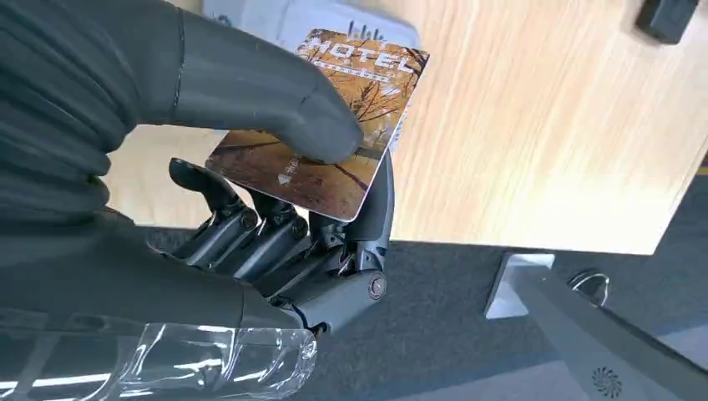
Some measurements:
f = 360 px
camera to the surface at [653, 220] distance pls -> 44.5 centimetres
camera to the card at pixel [341, 185] distance pls -> 11.9 centimetres
camera to the surface at [389, 32] distance pls -> 21.7 centimetres
camera to the surface at [351, 264] distance pls -> 13.1 centimetres
